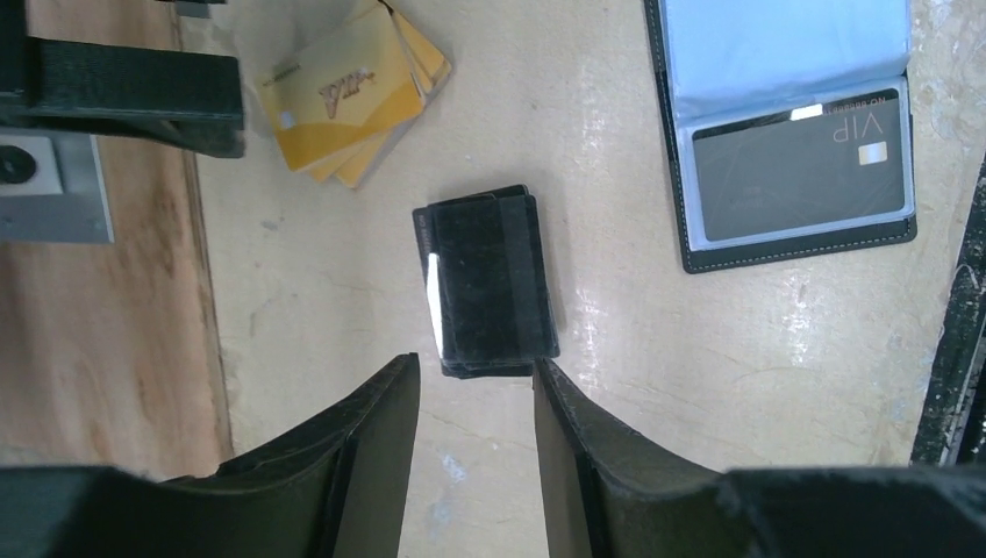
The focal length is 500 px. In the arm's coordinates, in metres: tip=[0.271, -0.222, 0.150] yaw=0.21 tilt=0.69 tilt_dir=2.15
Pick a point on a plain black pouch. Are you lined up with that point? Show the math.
Plain black pouch: pixel (487, 279)
Where the gripper would land if lowered straight down: (545, 288)
Offset right in the picture ≈ -0.030 m
Offset up in the picture ≈ 0.002 m
Picture right, in the arm's axes = (cos(yaw), sin(yaw)) = (cos(0.21), sin(0.21)) = (0.978, 0.208)
Picture up, in the arm's axes = (-sin(yaw), cos(yaw)) = (-0.208, 0.978)
Move = offset right · picture right + offset up · picture up = -0.030 · (0.978, 0.208) + 0.002 · (-0.208, 0.978) = (-0.030, -0.004) m
Target = tip + move = (0.271, -0.222) + (-0.030, -0.004) = (0.241, -0.226) m
Distance to move = √((-0.030)² + (-0.004)²) = 0.030 m
Lined up (within 0.02 m)? 0.030 ≥ 0.02, so no
